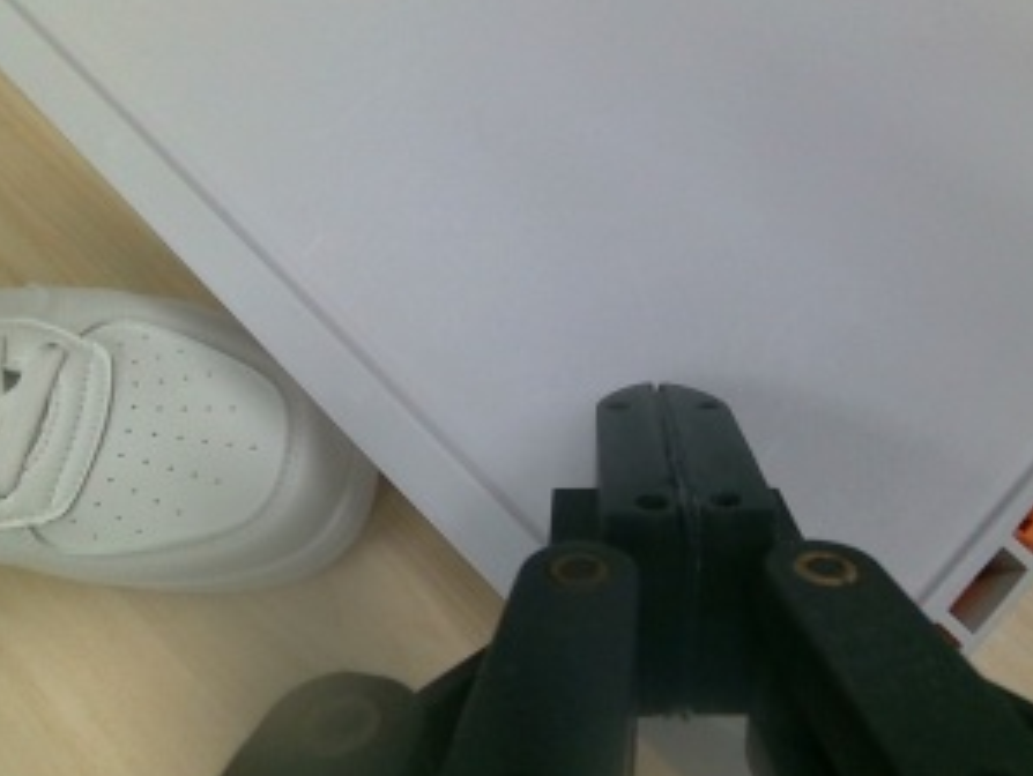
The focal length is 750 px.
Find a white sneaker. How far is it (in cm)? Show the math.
Pixel: (95, 448)
Endpoints: (110, 579), (116, 292)
Size in the image = sqrt((116 - 110)^2 + (579 - 292)^2) = 287 px
Physical size: about 9.1 cm
Depth = focal length * physical size / size in the image = 750 * 9.1 / 287 = 23.8 cm
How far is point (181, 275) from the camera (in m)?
0.303
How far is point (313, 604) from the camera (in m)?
0.276
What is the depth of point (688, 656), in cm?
8.0
